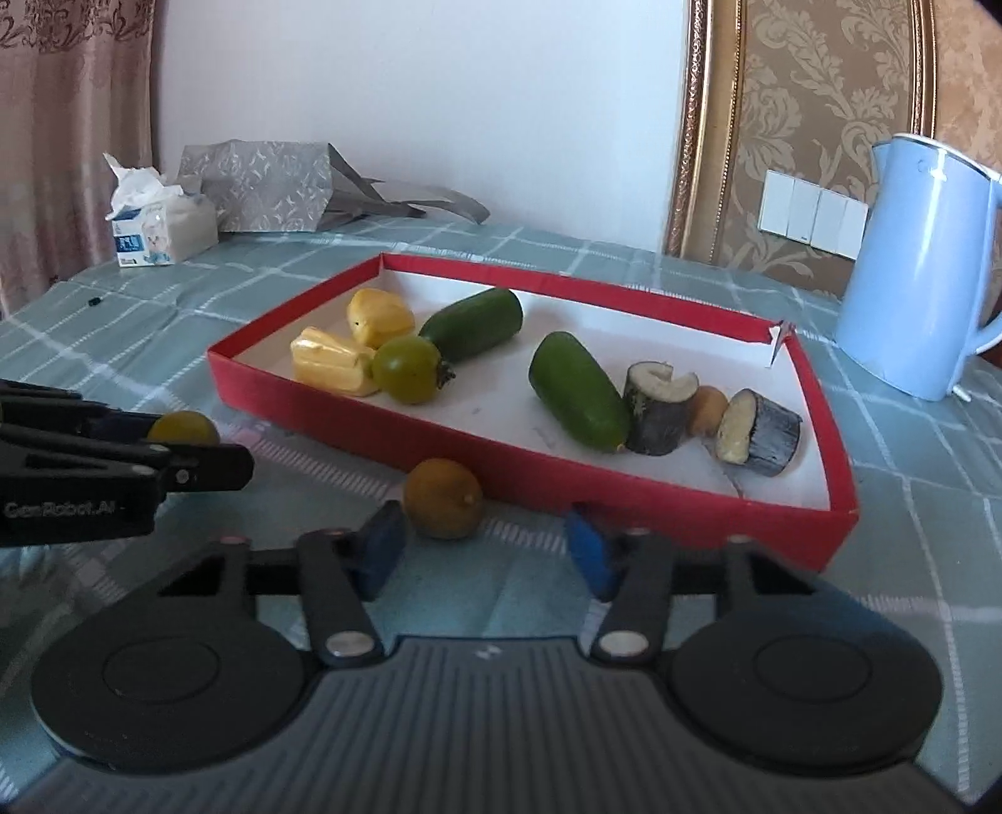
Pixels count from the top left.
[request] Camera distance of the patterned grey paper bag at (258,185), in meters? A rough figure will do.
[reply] approximately 0.52 m
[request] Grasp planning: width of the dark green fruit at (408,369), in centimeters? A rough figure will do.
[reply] approximately 4 cm
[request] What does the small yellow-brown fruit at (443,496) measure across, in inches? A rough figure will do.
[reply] approximately 1 in
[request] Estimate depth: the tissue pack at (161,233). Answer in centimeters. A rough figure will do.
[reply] approximately 44 cm
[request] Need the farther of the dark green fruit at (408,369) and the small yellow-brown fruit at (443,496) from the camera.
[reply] the dark green fruit
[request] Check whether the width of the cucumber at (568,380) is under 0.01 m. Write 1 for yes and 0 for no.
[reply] 0
